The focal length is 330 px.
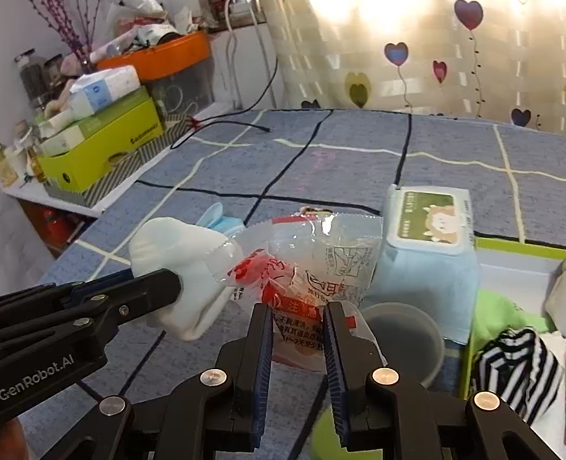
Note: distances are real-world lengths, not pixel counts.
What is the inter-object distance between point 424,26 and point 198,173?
0.509m

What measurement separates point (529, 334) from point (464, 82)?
580 millimetres

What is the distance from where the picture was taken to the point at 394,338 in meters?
0.202

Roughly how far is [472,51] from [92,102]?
0.762 metres

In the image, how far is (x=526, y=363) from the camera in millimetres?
169

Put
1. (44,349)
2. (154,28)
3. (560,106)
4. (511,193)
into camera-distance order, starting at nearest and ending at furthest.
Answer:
(44,349) < (511,193) < (560,106) < (154,28)

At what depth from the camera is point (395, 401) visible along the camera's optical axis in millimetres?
68

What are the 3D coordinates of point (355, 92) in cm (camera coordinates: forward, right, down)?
(62.6, 14.6, -28.0)

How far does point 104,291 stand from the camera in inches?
5.41

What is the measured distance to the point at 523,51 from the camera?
17.11 inches

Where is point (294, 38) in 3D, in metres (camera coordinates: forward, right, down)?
(0.599, 0.021, -0.391)

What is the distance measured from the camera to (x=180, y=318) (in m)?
0.172

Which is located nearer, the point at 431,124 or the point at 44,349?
the point at 44,349

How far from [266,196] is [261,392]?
37.6cm

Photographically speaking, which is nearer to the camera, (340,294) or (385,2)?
(340,294)

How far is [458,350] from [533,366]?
0.076m

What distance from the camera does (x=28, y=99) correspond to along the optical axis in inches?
33.04

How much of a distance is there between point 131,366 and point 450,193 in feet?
1.151

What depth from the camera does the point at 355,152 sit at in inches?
19.74

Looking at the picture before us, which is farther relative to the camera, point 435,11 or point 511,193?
point 435,11

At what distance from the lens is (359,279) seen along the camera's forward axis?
5.19 inches

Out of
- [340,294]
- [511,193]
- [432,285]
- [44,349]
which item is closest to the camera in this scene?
[44,349]

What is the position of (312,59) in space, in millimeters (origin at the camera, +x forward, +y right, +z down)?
(628, 59, -356)
